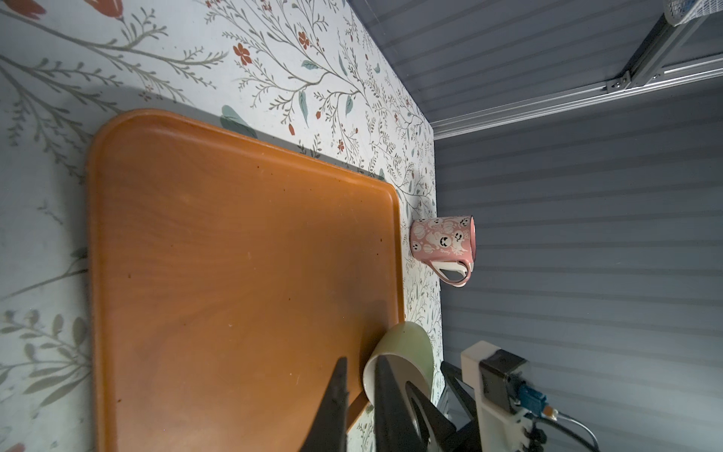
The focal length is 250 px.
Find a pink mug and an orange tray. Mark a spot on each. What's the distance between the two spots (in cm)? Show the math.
Pink mug: at (443, 243), depth ≈ 48.5 cm
Orange tray: at (247, 243), depth ≈ 18.8 cm
Offset in the image plane ≈ 24.1 cm
Depth offset = 48.5 − 18.8 = 29.7 cm
Total distance = √(offset in the image plane² + depth offset²) = √(24.1² + 29.7²) = 38.2 cm
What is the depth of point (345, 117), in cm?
32.4
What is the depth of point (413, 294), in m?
0.527
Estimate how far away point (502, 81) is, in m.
0.581
